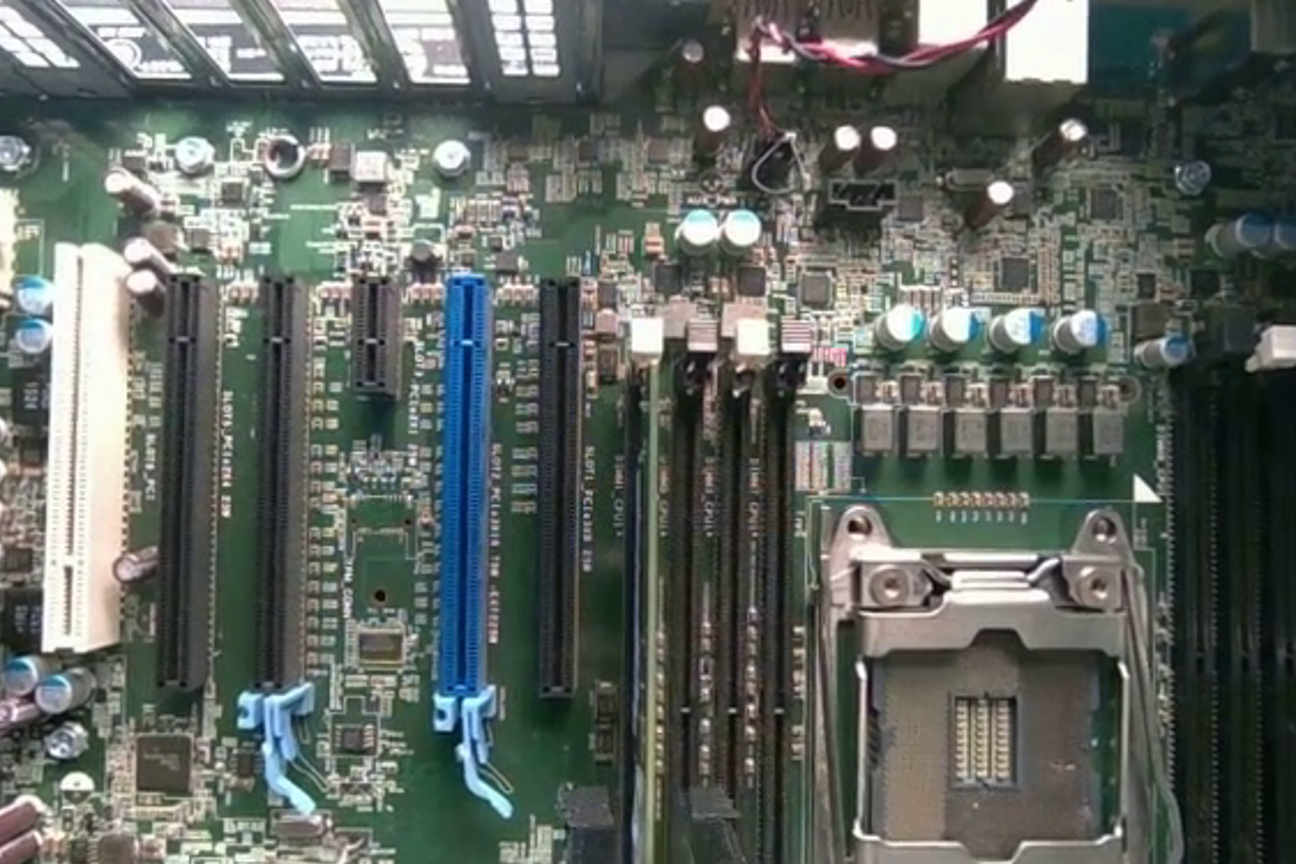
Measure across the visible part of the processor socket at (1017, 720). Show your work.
Actual size ≈ 7.3 cm
Opposite edges: (826, 720), (1156, 720)
Size in pixels = 1156 − 826 = 330 px
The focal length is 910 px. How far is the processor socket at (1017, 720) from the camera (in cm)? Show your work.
Depth = focal length × actual size ÷ size in pixels = 910 × 7.3 ÷ 330 = 20.1 cm
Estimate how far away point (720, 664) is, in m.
0.204
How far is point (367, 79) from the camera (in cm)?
20.1
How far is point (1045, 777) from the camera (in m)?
0.203
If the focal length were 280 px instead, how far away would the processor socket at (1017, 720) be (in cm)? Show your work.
Depth = focal length × actual size ÷ size in pixels = 280 × 7.3 ÷ 330 = 6.2 cm
